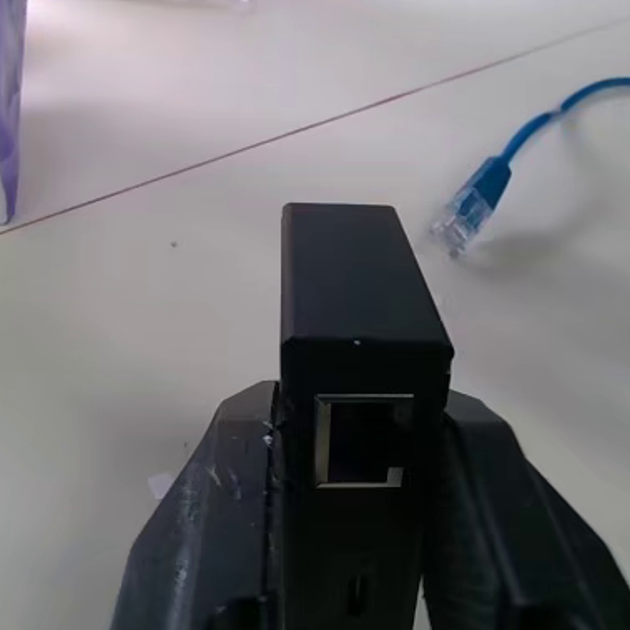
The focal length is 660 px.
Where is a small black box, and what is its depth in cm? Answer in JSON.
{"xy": [368, 354], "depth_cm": 7.5}
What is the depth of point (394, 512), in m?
0.082
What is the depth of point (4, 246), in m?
0.183
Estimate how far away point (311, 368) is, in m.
0.076
